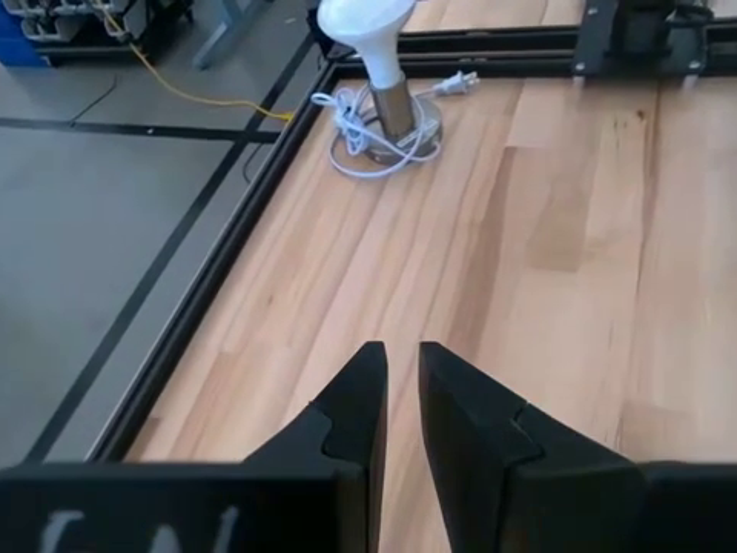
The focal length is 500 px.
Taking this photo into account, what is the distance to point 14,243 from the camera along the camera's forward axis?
2.144m

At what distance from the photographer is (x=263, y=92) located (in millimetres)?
2330

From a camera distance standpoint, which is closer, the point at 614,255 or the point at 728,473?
the point at 728,473

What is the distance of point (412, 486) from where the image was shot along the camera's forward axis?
0.366 m

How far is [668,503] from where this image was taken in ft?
0.118

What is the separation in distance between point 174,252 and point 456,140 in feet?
5.043

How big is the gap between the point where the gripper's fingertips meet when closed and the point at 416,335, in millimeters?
330

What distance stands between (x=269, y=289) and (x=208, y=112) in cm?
211.4

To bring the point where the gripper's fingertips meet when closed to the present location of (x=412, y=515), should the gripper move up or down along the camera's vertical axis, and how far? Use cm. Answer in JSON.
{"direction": "down", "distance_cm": 15.2}

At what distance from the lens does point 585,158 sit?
19.75 inches

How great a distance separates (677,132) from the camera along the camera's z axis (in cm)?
49.2

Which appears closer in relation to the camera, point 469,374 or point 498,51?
point 469,374

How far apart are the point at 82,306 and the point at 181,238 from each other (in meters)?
0.438

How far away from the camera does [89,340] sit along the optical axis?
67.11 inches

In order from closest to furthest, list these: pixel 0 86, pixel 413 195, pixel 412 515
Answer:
1. pixel 412 515
2. pixel 413 195
3. pixel 0 86

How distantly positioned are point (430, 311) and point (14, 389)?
5.865 feet

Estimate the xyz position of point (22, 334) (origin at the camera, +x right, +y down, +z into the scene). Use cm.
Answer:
(-129.0, 21.5, 180.8)

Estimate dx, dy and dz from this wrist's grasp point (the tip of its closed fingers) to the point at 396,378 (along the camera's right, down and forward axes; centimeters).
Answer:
(1.6, 6.6, 30.8)

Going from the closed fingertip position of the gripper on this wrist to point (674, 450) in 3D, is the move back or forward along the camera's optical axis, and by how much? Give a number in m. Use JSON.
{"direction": "forward", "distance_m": 0.229}

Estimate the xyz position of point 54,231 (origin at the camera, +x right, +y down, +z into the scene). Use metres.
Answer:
(-1.368, -0.197, 2.124)

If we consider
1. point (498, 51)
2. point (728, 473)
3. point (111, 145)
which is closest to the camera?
point (728, 473)

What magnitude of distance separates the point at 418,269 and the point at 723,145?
0.309m

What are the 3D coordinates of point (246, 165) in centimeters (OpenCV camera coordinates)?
(-50.5, -45.9, 204.6)

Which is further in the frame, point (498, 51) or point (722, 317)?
point (498, 51)

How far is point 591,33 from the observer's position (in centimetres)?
56.6

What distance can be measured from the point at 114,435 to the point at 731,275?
0.536 meters

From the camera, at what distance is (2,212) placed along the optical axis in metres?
2.300
